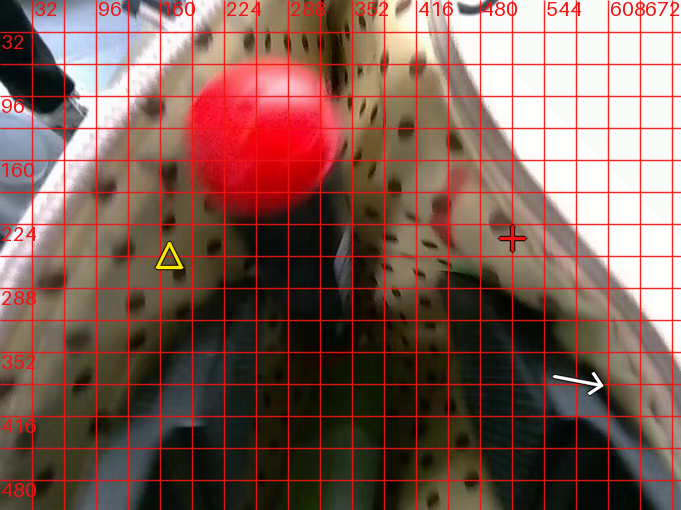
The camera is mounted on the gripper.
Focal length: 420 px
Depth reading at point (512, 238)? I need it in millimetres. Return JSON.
{"answer_mm": 61}
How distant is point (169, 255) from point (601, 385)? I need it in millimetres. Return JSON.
{"answer_mm": 73}
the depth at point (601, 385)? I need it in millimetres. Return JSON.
{"answer_mm": 60}
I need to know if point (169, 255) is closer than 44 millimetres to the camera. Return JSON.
{"answer": false}
